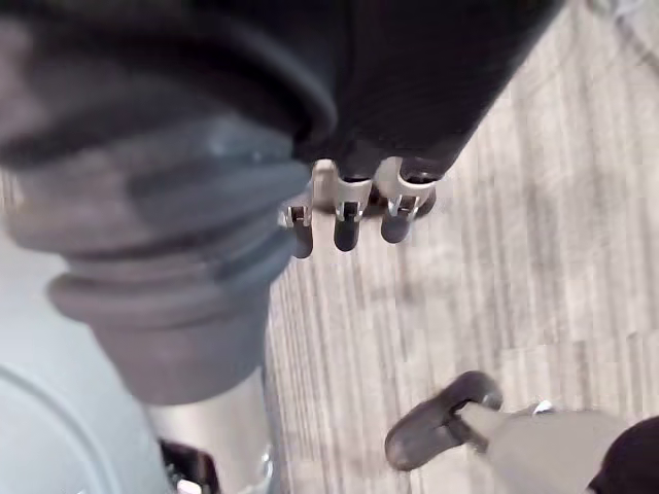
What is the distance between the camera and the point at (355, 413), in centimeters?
Approximately 54.6 cm

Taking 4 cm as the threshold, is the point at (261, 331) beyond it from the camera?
Yes

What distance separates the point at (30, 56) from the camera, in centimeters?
Approximately 3.4 cm

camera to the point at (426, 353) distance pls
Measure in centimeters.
Approximately 54.2 cm

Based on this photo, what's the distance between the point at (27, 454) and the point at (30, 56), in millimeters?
Approximately 324 mm

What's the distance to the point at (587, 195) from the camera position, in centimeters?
Approximately 53.0 cm

